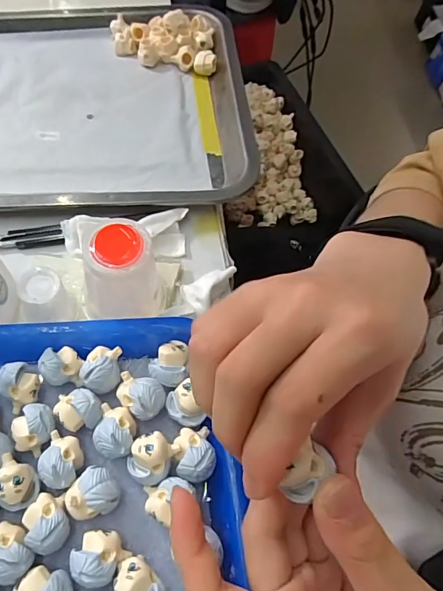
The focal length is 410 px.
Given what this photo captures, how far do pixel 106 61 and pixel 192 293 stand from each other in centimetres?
28.5

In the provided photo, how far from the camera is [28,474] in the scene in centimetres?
19.3

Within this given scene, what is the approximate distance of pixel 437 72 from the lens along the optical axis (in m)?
1.735

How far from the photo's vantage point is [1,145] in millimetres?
338

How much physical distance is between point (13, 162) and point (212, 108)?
7.63 inches

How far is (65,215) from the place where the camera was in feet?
0.998

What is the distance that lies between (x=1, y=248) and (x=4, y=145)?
0.111m

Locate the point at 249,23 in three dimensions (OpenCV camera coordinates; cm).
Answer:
(3.6, -59.7, 99.3)

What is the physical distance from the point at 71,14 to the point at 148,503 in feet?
1.536

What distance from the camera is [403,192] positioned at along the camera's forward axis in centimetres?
32.6

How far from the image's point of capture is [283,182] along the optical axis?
679 millimetres

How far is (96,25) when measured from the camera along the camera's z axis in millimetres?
428

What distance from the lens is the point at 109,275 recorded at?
222 millimetres

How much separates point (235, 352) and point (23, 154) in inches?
11.59

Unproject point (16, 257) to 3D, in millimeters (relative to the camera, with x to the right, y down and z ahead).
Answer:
(-161, -29, 290)

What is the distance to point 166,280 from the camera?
0.291m

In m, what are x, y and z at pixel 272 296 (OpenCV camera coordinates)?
(0.016, 0.001, 0.173)
